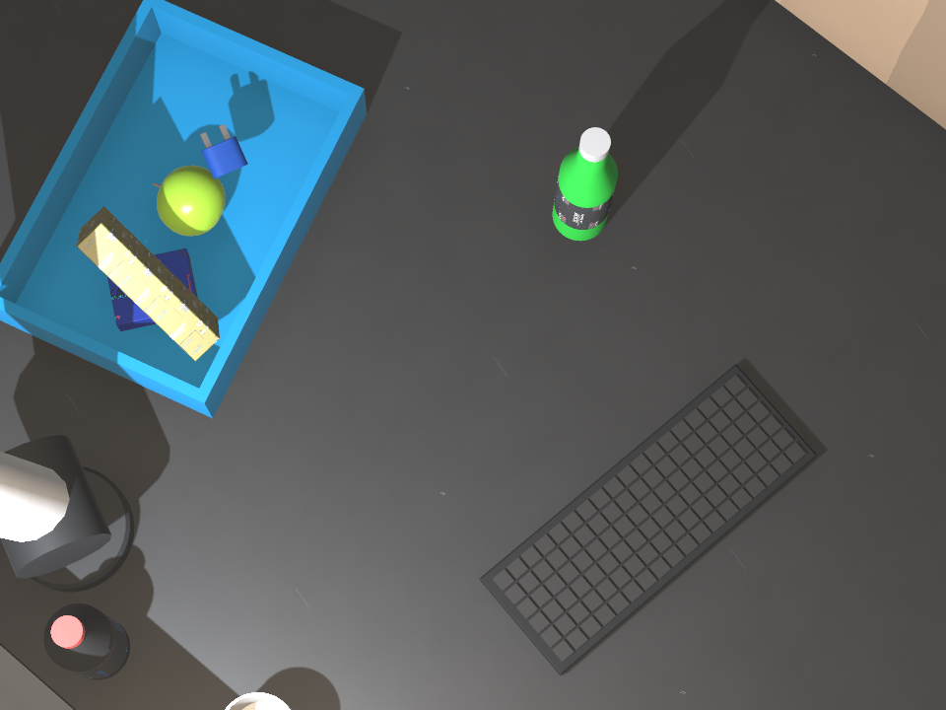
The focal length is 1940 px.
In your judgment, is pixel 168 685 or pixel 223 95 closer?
pixel 168 685

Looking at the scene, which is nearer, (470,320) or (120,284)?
(120,284)

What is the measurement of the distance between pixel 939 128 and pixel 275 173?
737 millimetres

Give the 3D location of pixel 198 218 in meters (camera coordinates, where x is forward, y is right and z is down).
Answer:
(2.051, -0.290, -0.144)

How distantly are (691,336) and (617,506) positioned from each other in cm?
20.6

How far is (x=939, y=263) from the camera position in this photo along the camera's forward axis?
211.8 cm

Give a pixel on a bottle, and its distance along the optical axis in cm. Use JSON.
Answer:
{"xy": [86, 642], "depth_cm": 185.9}

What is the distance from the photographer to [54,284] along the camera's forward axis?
82.49 inches

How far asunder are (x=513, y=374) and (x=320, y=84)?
37.5 cm

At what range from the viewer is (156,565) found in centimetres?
202.7

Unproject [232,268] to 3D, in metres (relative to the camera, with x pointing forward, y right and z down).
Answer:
(2.102, -0.261, -0.093)

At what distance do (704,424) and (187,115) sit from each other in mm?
659

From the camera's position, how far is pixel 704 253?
2117mm

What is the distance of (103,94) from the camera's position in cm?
207.1

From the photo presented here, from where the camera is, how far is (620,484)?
2.04 meters

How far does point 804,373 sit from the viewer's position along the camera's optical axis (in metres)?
2.09

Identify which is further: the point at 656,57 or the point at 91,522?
the point at 656,57

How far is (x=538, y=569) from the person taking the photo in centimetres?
201.5
